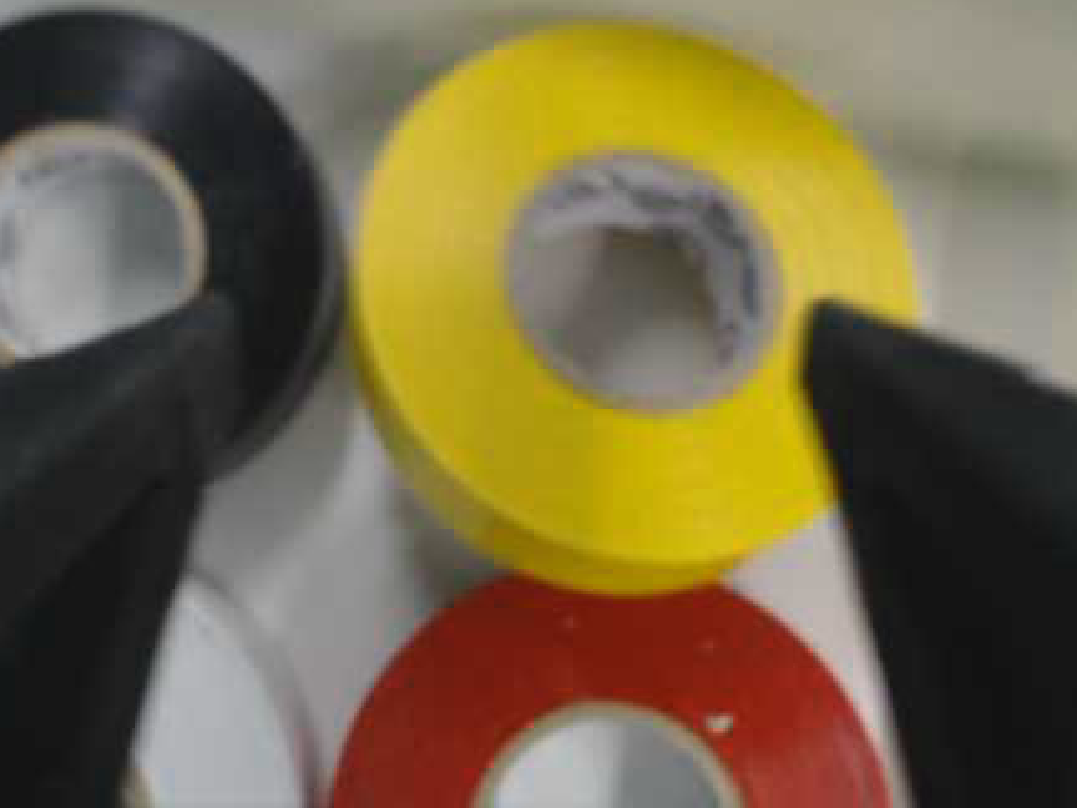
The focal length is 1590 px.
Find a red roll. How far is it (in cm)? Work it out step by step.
Pixel: (519, 652)
Opposite edges: (370, 697), (846, 700)
Size in the image = sqrt((846 - 370)**2 + (700 - 697)**2) = 476 px
True size ~ 6.1 cm
Distance from the camera = focal length * true size / size in the image = 1590 * 6.1 / 476 = 20.4 cm
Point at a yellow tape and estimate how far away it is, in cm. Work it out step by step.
Pixel: (584, 490)
Opposite edges: (501, 559), (727, 53)
Size in the image = sqrt((727 - 501)**2 + (559 - 53)**2) = 554 px
True size ~ 6.8 cm
Distance from the camera = focal length * true size / size in the image = 1590 * 6.8 / 554 = 19.5 cm
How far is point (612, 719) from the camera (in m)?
0.222
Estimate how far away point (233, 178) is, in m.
0.209
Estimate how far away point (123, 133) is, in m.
0.210
